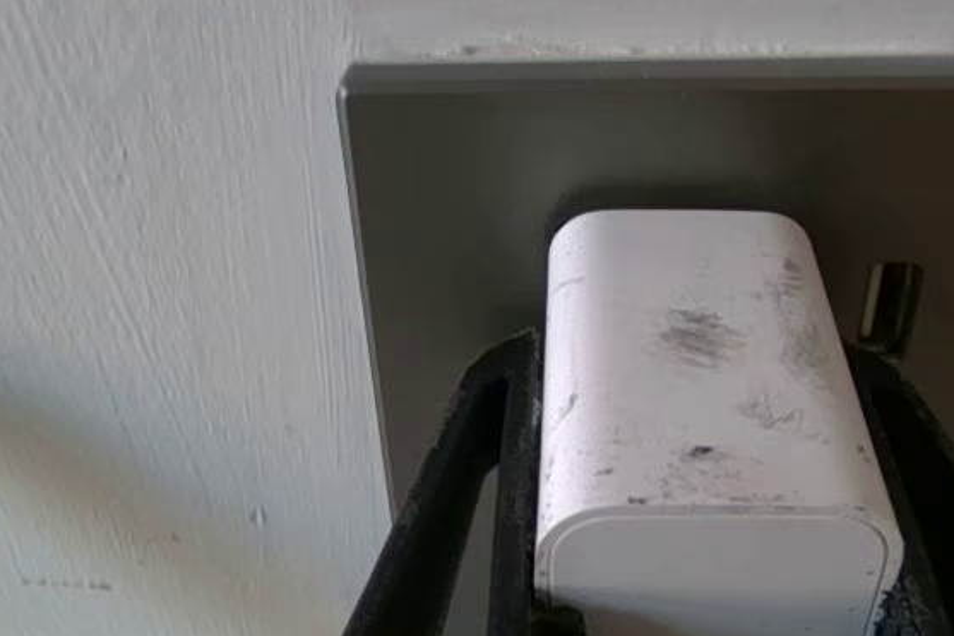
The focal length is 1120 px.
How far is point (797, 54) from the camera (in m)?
0.117
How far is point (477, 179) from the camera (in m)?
0.115
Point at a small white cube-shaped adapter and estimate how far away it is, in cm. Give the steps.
Position in the image: (718, 547)
Endpoints: (536, 542), (900, 542)
Size in pixels = 900 - 536 = 364 px
Real size ~ 2.9 cm
Distance from the camera = focal length * real size / size in pixels = 1120 * 2.9 / 364 = 8.9 cm
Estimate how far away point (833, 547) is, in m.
0.089
